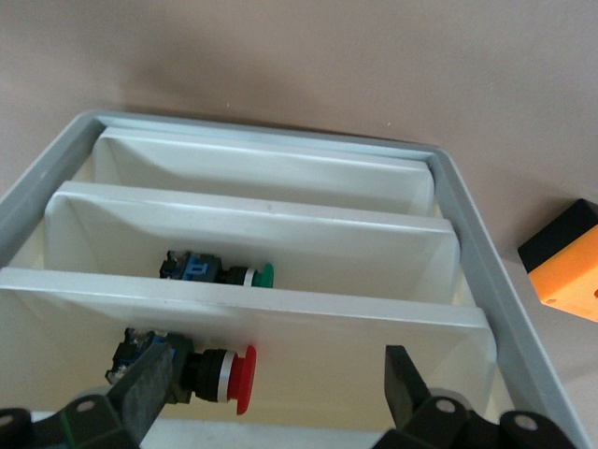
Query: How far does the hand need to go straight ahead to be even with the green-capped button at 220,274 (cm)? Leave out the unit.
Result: 9.7
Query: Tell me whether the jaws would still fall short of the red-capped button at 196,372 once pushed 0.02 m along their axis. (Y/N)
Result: Y
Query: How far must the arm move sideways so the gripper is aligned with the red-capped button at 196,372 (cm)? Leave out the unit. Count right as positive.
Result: -4.9
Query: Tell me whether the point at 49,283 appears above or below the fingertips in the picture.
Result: above
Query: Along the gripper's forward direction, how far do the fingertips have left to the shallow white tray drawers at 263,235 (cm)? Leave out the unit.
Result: 8.6
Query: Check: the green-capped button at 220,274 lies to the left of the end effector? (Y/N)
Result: Y
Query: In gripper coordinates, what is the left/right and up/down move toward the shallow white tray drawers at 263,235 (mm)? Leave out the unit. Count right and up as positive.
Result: [-16, 50]
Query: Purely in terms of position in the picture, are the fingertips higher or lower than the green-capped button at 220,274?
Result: lower
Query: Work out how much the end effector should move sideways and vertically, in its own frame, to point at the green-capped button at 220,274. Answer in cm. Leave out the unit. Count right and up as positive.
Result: [-4.8, 2.1]
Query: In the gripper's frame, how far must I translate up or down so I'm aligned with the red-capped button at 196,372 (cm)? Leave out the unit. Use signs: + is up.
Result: -2.3
